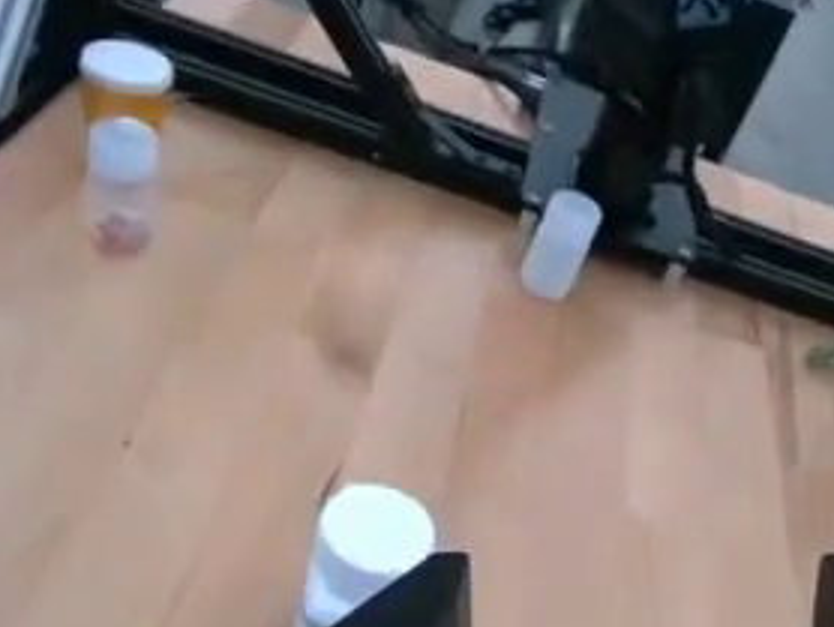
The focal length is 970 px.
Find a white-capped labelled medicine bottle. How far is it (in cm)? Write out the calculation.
Pixel: (121, 142)
Edges: (124, 118), (124, 256)
Size in the image = 256 − 118 = 138 px
Physical size ≈ 7.0 cm
Depth = focal length × physical size ÷ size in the image = 970 × 7.0 ÷ 138 = 49.2 cm
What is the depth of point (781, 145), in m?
3.293
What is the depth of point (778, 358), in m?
0.653
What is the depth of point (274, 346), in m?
0.499
